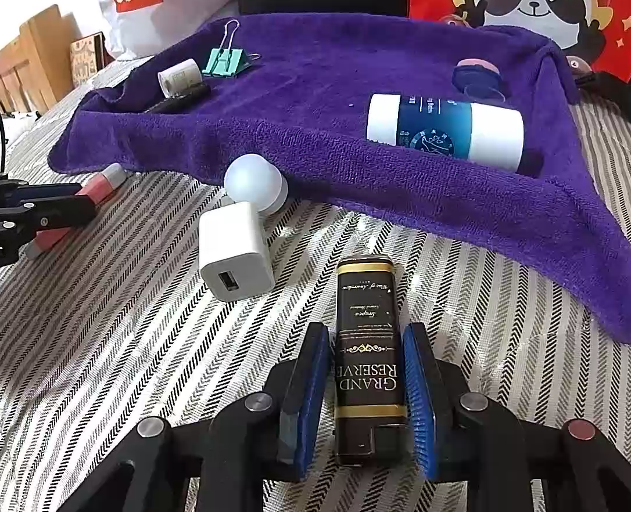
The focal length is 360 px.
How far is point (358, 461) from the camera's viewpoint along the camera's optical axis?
96mm

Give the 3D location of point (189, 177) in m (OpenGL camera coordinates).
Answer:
(-0.077, 0.046, -0.201)

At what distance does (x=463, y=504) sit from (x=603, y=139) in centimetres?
25.4

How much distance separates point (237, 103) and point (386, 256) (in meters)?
0.171

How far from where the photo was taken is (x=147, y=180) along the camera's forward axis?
207 millimetres

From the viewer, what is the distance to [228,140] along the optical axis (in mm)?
163

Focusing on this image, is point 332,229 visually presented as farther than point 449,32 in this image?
No

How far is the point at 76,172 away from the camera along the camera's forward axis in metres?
0.227

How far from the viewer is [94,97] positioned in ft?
0.746

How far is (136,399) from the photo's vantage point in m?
0.121

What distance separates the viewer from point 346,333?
0.388ft

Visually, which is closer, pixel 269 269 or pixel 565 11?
pixel 269 269

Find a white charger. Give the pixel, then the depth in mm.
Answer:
(235, 250), 128 mm

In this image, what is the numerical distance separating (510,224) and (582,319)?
0.052 meters

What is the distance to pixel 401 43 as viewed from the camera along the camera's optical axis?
0.262 meters

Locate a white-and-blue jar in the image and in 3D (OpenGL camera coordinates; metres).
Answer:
(443, 132), at (0.057, 0.056, -0.147)

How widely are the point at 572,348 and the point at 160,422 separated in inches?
5.50

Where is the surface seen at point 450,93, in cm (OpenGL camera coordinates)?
(9.3, 11.7, -22.3)
